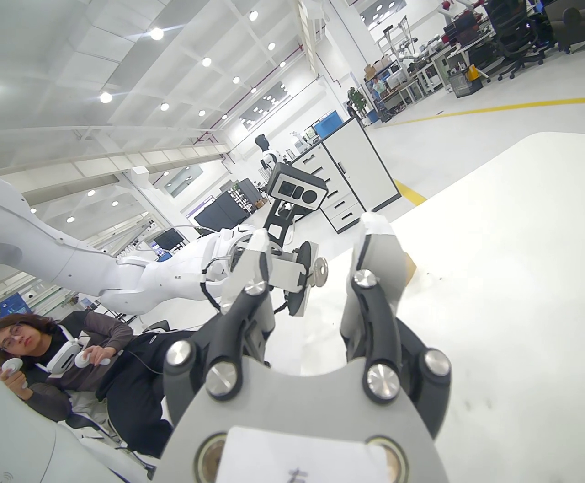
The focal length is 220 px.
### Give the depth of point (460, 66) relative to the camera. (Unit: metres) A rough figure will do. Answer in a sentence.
By my estimate, point (460, 66) is 3.1 m from the camera.

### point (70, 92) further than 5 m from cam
No

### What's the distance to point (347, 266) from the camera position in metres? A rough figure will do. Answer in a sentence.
The scene depth at point (347, 266) is 0.5 m.

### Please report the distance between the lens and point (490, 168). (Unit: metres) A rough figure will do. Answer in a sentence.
From where the picture was taken, point (490, 168) is about 0.4 m away.

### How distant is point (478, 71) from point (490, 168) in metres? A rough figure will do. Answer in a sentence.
Taking depth into account, point (490, 168) and point (478, 71) are 4.0 m apart.

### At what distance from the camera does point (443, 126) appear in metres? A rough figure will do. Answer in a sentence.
Point (443, 126) appears at a camera distance of 2.9 m.

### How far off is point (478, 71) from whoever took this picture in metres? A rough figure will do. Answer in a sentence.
The distance between the camera and point (478, 71) comes out to 2.9 m.

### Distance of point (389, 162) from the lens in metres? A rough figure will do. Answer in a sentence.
Point (389, 162) is at a depth of 3.1 m.

